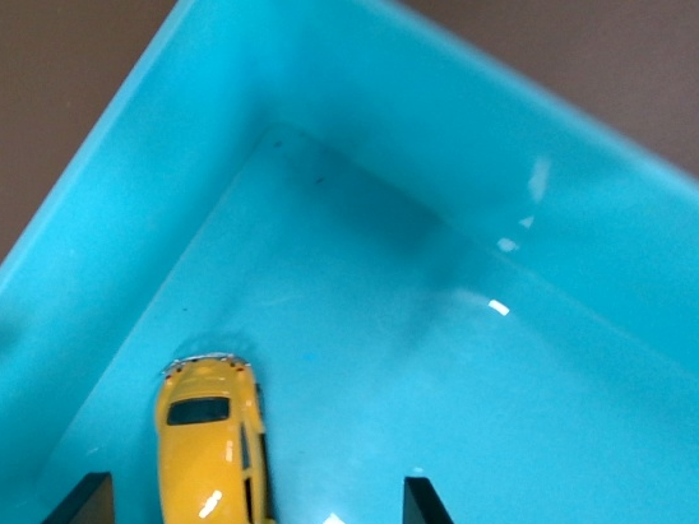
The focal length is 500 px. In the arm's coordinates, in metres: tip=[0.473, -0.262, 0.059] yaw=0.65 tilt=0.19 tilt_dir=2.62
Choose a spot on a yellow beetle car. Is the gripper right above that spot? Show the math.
Yellow beetle car: at (213, 478)
Where the gripper would land: (280, 446)
Offset right in the image ~ -0.024 m
Offset up in the image ~ -0.005 m
Image right, in the arm's axes = (cos(yaw), sin(yaw)) = (cos(0.65), sin(0.65)) = (0.796, 0.605)
Image up, in the arm's axes = (-sin(yaw), cos(yaw)) = (-0.605, 0.796)
Move = offset right * image right + offset up * image up = -0.024 * (0.796, 0.605) + (-0.005) * (-0.605, 0.796) = (-0.016, -0.018) m
Target = tip + move = (0.473, -0.262) + (-0.016, -0.018) = (0.457, -0.280) m
Distance to move = sqrt((-0.016)**2 + (-0.018)**2) = 0.024 m
Lined up (within 0.02 m)? 0.024 >= 0.02, so no
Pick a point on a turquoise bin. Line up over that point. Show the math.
Turquoise bin: at (449, 270)
Where the gripper would land: (280, 446)
Offset right in the image ~ 0.078 m
Offset up in the image ~ 0.080 m
Image right, in the arm's axes = (cos(yaw), sin(yaw)) = (cos(0.65), sin(0.65)) = (0.796, 0.605)
Image up, in the arm's axes = (-sin(yaw), cos(yaw)) = (-0.605, 0.796)
Move = offset right * image right + offset up * image up = 0.078 * (0.796, 0.605) + 0.080 * (-0.605, 0.796) = (0.014, 0.111) m
Target = tip + move = (0.473, -0.262) + (0.014, 0.111) = (0.487, -0.151) m
Distance to move = sqrt(0.014**2 + 0.111**2) = 0.112 m
Lined up before the move (within 0.02 m)? 0.112 >= 0.02, so no
